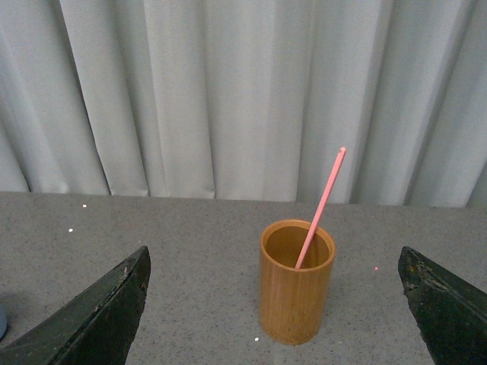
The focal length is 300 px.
(1) How far must I push the gripper forward so the fingertips line up with the cup located at <293, 293>?
[a] 3 in [b] 2 in [c] 10 in [d] 6 in
Solution: d
(2) Left of the end effector or right of it, where's the cup located at <293, 293>?
[a] left [b] right
Solution: b
